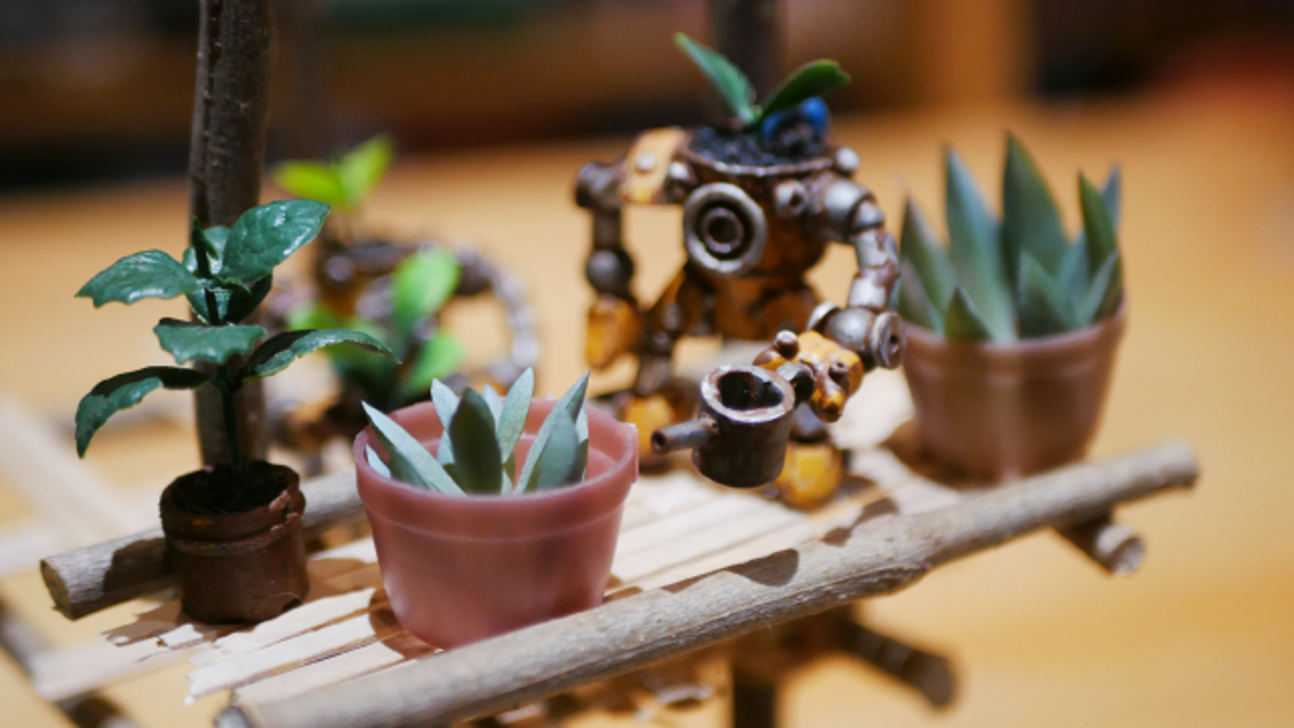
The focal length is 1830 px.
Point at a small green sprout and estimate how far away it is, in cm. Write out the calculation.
Location: (215, 310)
Edges: (77, 419), (324, 217)
Span in the image = √((324 − 77)² + (419 − 217)²) = 319 px
True span ≈ 3.9 cm
Depth = focal length × true span / span in the image = 1830 × 3.9 / 319 = 22.4 cm
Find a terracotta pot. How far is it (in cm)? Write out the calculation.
Location: (498, 536)
Edges: (381, 565), (623, 506)
Span in the image = √((623 − 381)² + (565 − 506)²) = 249 px
True span ≈ 3.0 cm
Depth = focal length × true span / span in the image = 1830 × 3.0 / 249 = 22.0 cm
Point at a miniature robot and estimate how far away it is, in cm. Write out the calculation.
Location: (747, 290)
Edges: (633, 144), (840, 480)
Span in the image = √((840 − 633)² + (480 − 144)²) = 395 px
True span ≈ 5.7 cm
Depth = focal length × true span / span in the image = 1830 × 5.7 / 395 = 26.4 cm
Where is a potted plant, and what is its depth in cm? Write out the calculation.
Location: (239, 492)
Edges: (215, 229), (231, 617)
Span in the image = √((231 − 215)² + (617 − 229)²) = 388 px
True span ≈ 4.8 cm
Depth = focal length × true span / span in the image = 1830 × 4.8 / 388 = 22.6 cm
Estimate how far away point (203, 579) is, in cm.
23.0
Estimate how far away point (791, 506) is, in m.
0.265
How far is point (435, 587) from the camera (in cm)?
22.2
